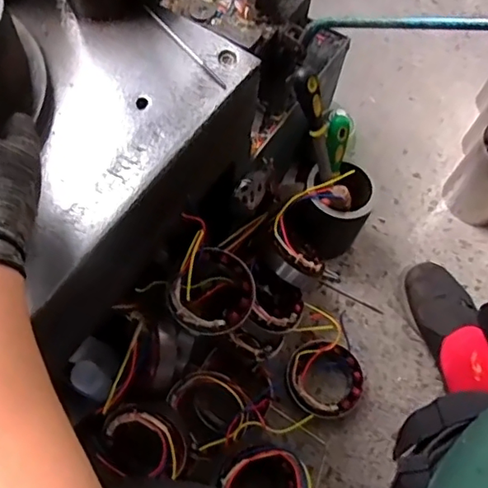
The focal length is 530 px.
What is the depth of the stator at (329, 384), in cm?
83.3
